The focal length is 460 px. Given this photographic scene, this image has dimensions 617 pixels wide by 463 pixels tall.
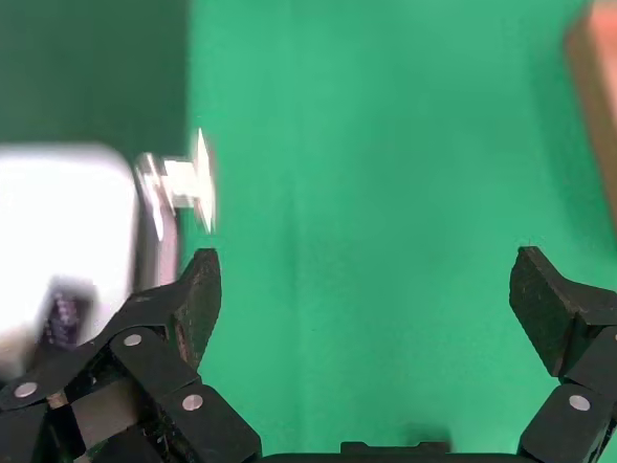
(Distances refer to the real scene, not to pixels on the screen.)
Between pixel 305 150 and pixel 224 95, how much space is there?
97 millimetres

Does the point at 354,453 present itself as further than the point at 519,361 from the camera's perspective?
No

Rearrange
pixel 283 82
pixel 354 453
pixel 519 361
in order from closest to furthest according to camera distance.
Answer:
pixel 354 453
pixel 519 361
pixel 283 82

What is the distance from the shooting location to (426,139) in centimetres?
42.1

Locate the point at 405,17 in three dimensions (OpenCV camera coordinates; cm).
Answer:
(10.0, -22.0, 46.5)

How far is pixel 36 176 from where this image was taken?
0.416 meters

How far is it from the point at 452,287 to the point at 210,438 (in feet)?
1.096

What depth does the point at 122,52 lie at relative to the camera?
1.519 feet

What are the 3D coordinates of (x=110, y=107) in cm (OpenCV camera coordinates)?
(-18.5, -11.7, 44.4)

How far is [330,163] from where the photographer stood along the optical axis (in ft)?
1.370

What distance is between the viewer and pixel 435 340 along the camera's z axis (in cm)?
36.7

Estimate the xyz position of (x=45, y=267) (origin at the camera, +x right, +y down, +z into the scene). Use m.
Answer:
(-0.216, 0.030, 0.390)

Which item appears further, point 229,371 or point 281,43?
point 281,43

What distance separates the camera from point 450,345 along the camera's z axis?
14.36 inches

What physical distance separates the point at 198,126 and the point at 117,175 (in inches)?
3.31

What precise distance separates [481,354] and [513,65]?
0.936 ft

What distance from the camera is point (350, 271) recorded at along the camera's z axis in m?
0.387

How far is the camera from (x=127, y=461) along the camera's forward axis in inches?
13.58

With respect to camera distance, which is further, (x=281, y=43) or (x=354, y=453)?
(x=281, y=43)

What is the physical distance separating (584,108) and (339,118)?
0.235 metres

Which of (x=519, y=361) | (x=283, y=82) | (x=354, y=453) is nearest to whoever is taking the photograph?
(x=354, y=453)

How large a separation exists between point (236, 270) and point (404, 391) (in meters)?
0.170

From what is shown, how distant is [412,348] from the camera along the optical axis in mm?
366
